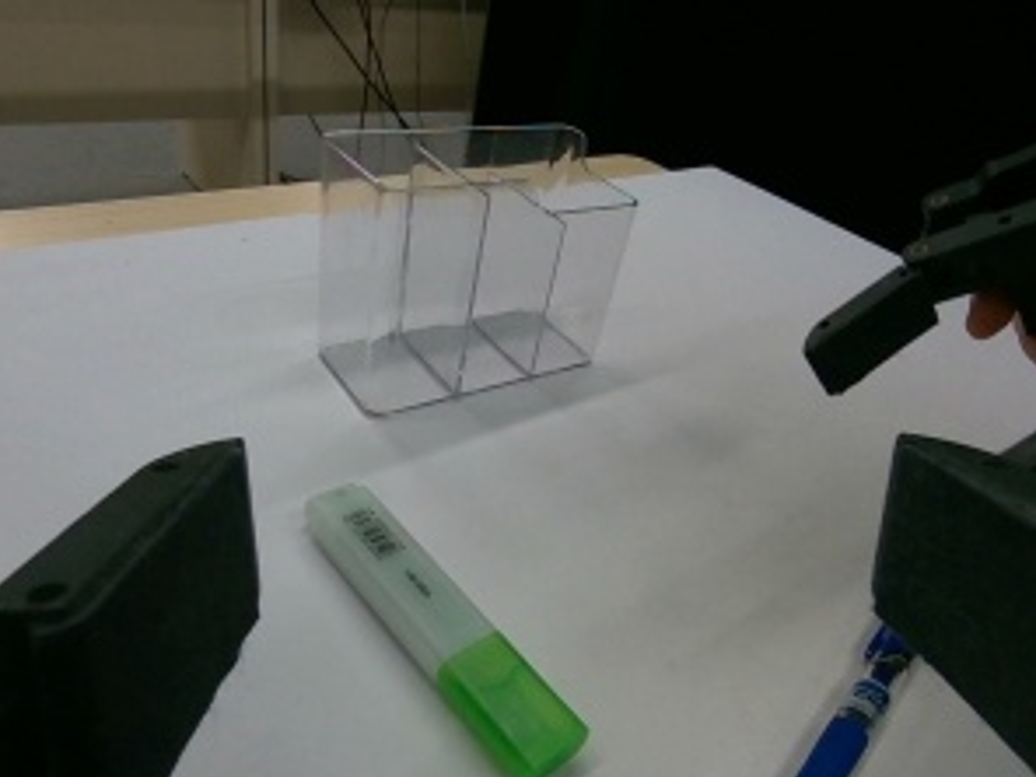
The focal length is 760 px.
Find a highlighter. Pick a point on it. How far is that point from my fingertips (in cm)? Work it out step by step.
Where the fingertips would meet: pixel (571, 470), depth ≈ 11.4 cm
Highlighter: pixel (446, 631), depth ≈ 22.4 cm
Forward = object depth - fingertip depth = 22.4 - 11.4 = 11.0 cm
Right of the fingertips ≈ -2.8 cm
Down from the fingertips ≈ 5.5 cm
Distance = √(forward² + right² + down²) = √(11.0² + (-2.8)² + 5.5²) = 12.6 cm
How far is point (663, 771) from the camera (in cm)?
21.6
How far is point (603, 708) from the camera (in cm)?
23.0
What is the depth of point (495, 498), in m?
0.297
